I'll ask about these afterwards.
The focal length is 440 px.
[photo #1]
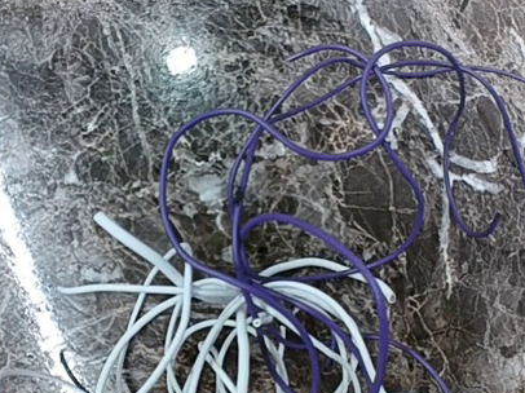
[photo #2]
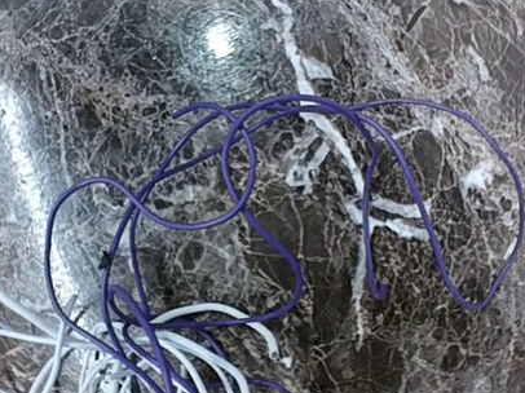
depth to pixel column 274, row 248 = 0.157 metres.
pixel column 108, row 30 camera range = 0.172 metres.
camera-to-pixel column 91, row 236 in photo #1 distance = 0.151 metres.
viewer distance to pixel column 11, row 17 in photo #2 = 0.177 metres.
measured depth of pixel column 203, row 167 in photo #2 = 0.162 metres.
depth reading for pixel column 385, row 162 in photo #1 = 0.161 metres.
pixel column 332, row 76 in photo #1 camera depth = 0.166 metres.
